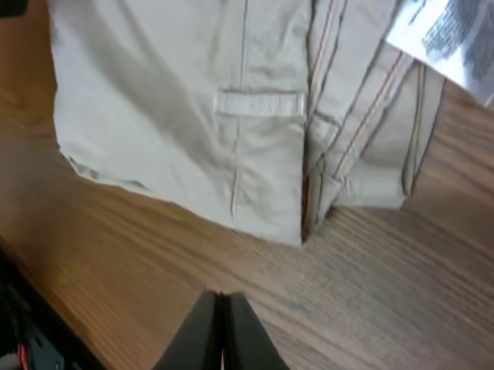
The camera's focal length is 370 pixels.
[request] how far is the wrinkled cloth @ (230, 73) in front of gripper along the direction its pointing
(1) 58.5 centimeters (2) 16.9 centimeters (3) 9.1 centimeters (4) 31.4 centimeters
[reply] (2) 16.9 centimeters
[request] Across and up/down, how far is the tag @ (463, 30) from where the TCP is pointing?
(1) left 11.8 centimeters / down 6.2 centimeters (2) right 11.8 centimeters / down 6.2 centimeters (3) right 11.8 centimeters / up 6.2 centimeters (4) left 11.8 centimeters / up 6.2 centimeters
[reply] (3) right 11.8 centimeters / up 6.2 centimeters
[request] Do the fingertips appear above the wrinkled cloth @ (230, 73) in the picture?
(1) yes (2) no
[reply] (2) no
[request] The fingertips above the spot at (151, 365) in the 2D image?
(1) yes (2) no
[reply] (1) yes
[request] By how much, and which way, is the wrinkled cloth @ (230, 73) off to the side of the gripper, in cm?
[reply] right 0.5 centimeters
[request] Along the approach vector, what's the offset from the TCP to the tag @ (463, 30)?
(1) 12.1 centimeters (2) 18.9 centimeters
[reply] (1) 12.1 centimeters
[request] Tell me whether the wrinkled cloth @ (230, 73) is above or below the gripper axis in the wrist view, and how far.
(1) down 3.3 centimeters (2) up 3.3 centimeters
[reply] (2) up 3.3 centimeters
